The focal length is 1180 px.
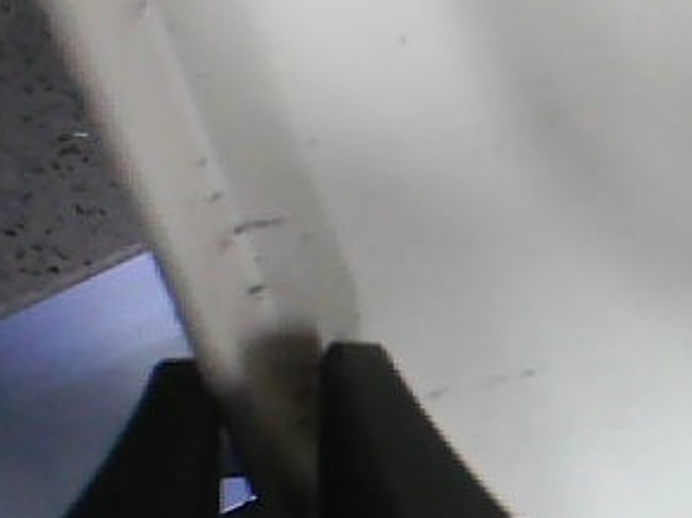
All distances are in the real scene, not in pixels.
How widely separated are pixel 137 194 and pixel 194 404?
0.027 m

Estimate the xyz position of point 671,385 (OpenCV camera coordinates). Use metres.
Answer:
(0.038, 0.014, 0.143)

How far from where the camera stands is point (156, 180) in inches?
4.69

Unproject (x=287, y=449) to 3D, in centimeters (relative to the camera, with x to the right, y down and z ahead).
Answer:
(-0.6, 1.9, 12.2)

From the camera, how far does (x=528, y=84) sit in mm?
128

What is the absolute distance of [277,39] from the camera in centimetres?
12.1

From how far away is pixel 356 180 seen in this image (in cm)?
12.7

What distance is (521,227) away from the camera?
133mm

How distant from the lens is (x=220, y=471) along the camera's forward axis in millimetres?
98

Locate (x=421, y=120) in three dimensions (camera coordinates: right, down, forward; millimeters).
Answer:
(8, -15, 127)

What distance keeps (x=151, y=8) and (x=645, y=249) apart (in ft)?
0.203

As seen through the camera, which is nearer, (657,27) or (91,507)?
(91,507)

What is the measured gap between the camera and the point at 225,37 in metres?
0.119

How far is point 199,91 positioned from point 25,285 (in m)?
0.153

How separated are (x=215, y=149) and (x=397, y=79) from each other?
0.068ft

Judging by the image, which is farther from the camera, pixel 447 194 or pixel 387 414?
pixel 447 194

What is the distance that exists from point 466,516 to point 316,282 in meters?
0.046

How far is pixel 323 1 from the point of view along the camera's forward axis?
0.395ft

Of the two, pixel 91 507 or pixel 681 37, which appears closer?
pixel 91 507

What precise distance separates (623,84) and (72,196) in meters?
0.160

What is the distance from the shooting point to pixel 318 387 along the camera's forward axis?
119 mm
